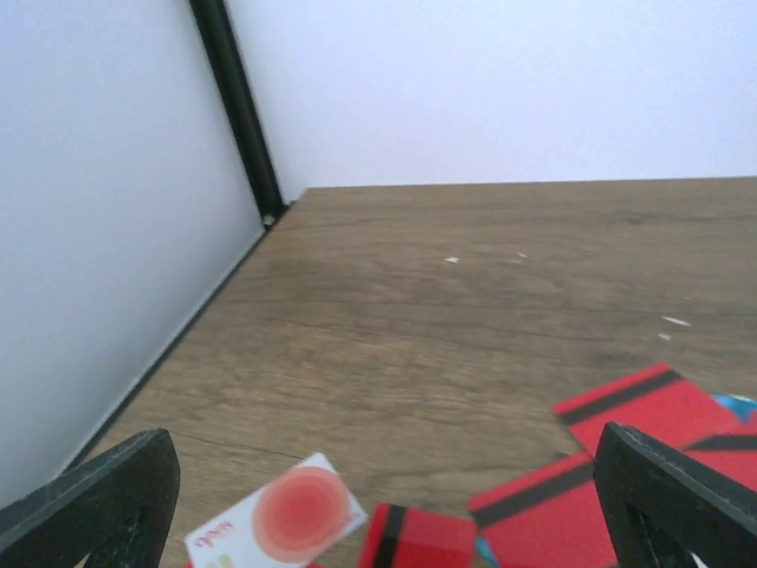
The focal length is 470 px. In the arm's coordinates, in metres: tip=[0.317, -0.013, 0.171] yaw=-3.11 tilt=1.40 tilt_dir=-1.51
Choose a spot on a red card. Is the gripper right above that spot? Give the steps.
Red card: at (406, 537)
Spot straight below the gripper: below the image
Gap right in the image ≈ -0.010 m
Gap up in the image ≈ 0.061 m
Image right, in the arm's axes = (cos(yaw), sin(yaw)) = (cos(-3.11), sin(-3.11)) = (-1.000, -0.032)
Image up, in the arm's axes = (-sin(yaw), cos(yaw)) = (0.032, -1.000)
Move = gap right · image right + gap up · image up = -0.010 · (-1.000, -0.032) + 0.061 · (0.032, -1.000) = (0.012, -0.061) m
New position = tip + move = (0.317, -0.013) + (0.012, -0.061) = (0.329, -0.074) m
Distance to move = √(0.012² + (-0.061)²) = 0.062 m
Lined up (within 0.02 m)? 0.062 ≥ 0.02, so no
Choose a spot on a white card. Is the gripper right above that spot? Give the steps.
White card: at (279, 527)
Spot straight below the gripper: below the image
Gap right in the image ≈ -0.079 m
Gap up in the image ≈ 0.072 m
Image right, in the arm's axes = (cos(yaw), sin(yaw)) = (cos(-3.11), sin(-3.11)) = (-1.000, -0.032)
Image up, in the arm's axes = (-sin(yaw), cos(yaw)) = (0.032, -1.000)
Move = gap right · image right + gap up · image up = -0.079 · (-1.000, -0.032) + 0.072 · (0.032, -1.000) = (0.081, -0.069) m
New position = tip + move = (0.317, -0.013) + (0.081, -0.069) = (0.398, -0.082) m
Distance to move = √(0.081² + (-0.069)²) = 0.106 m
Lined up (within 0.02 m)? 0.106 ≥ 0.02, so no
